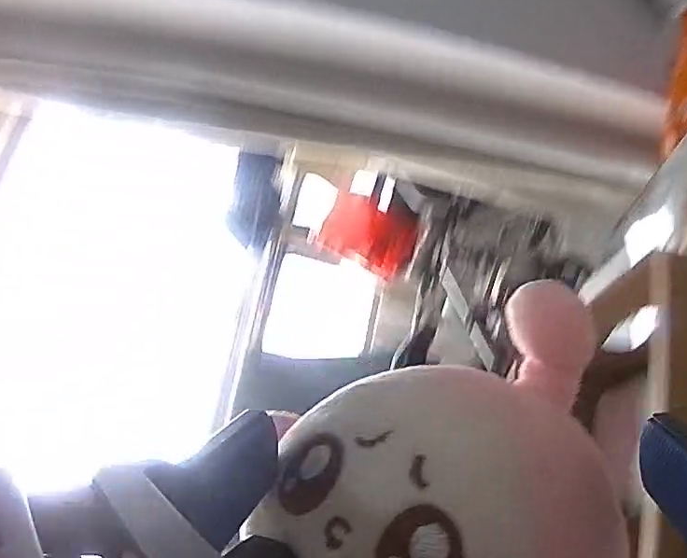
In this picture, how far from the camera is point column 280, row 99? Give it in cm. Looks like 171.6 centimetres.
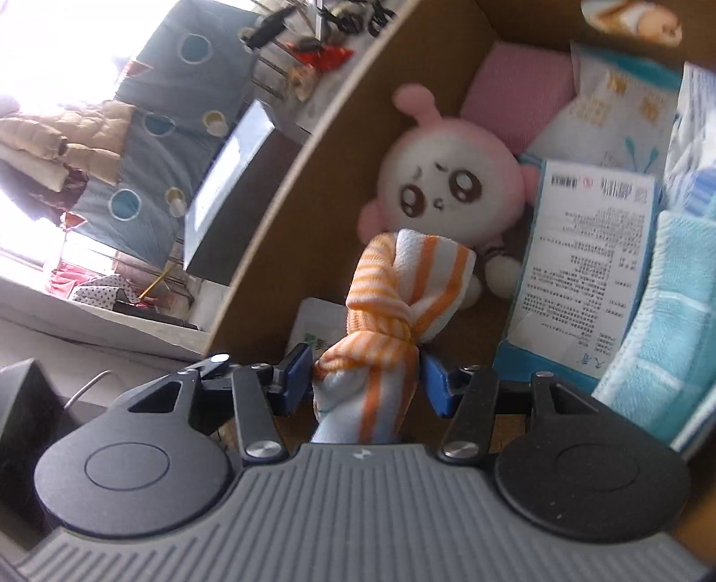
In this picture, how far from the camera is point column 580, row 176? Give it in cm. Looks like 17.1 centimetres.
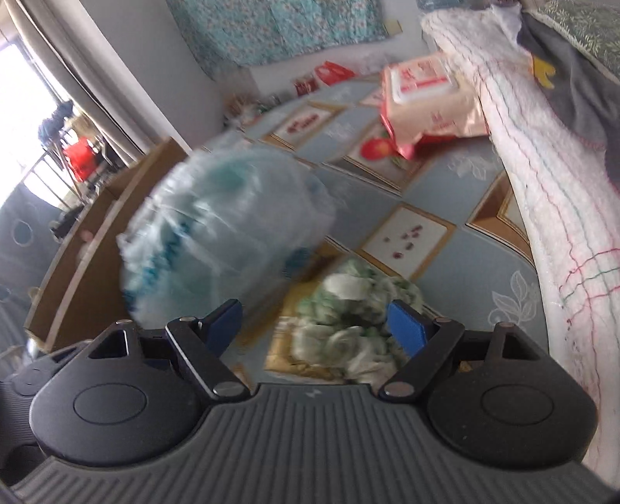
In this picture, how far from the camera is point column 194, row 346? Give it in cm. Looks like 7.4 centimetres.
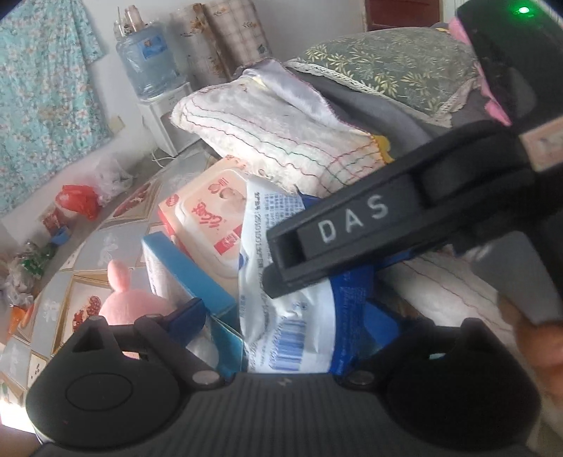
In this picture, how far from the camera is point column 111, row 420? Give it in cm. Looks like 3.8 centimetres.
